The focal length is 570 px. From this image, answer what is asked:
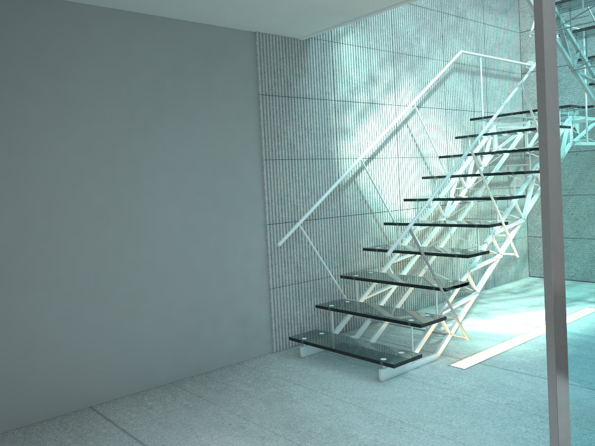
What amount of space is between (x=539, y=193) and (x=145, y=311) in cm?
283

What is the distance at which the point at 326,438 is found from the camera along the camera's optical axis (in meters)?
2.36

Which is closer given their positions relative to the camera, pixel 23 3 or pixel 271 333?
pixel 23 3

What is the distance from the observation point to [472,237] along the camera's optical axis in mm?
5023

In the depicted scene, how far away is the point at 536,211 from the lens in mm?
5580

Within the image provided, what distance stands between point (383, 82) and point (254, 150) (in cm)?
133

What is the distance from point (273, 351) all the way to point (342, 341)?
49 cm

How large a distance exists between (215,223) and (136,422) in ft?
3.83

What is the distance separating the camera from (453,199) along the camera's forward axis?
389cm

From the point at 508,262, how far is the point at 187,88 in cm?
367

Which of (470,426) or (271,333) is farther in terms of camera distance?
(271,333)

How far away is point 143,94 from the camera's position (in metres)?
2.98

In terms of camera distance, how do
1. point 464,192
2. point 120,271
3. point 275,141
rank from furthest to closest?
point 464,192
point 275,141
point 120,271

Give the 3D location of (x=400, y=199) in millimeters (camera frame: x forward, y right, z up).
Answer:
(4365, 797, 185)

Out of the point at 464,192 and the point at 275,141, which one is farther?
the point at 464,192

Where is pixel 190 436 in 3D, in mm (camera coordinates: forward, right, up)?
(2441, -458, -911)

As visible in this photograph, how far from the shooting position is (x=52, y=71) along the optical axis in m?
2.68

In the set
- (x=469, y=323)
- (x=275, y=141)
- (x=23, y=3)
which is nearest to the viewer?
(x=23, y=3)

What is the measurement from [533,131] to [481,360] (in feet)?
6.37

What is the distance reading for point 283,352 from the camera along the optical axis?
3.58 metres

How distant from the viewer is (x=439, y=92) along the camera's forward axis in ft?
15.4

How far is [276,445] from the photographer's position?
90.9 inches

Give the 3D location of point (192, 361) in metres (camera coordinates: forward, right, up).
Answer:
(3.21, -0.59, -0.78)
